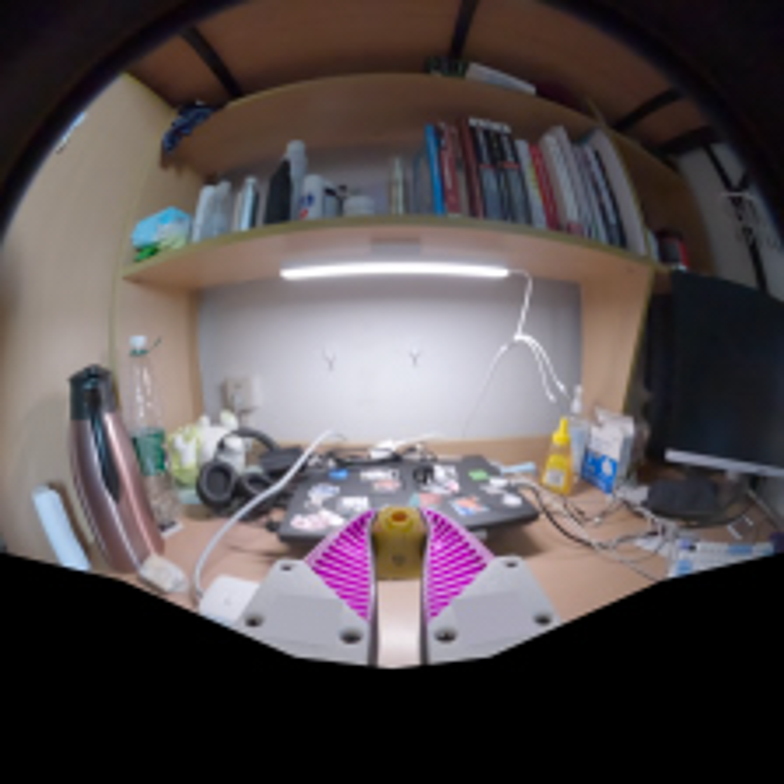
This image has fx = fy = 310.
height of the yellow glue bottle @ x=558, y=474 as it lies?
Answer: 12.9 centimetres
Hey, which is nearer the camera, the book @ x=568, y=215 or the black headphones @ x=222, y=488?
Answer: the book
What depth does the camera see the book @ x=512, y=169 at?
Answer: 40.2 centimetres
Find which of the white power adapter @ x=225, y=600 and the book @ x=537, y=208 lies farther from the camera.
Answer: the book
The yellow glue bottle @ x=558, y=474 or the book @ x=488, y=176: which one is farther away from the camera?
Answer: the yellow glue bottle
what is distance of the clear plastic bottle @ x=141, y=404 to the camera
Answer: 36.0 centimetres
